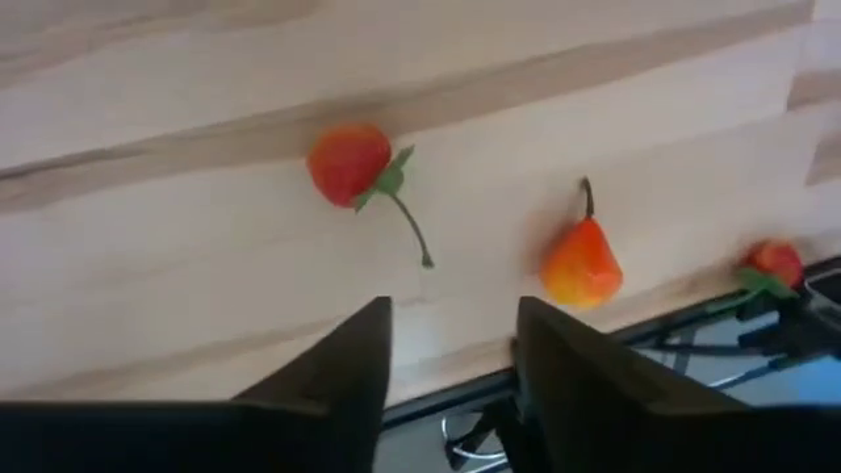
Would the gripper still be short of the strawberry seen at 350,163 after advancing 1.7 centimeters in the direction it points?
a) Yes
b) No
a)
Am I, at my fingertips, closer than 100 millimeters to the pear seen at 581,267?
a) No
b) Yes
b)
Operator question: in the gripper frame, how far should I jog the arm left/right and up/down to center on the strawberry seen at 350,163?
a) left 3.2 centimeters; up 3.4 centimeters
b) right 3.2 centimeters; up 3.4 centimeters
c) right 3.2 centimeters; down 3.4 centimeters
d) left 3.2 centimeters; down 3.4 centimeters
a)
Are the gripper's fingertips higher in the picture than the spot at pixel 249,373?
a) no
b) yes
b)
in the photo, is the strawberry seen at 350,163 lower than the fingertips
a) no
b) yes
a)
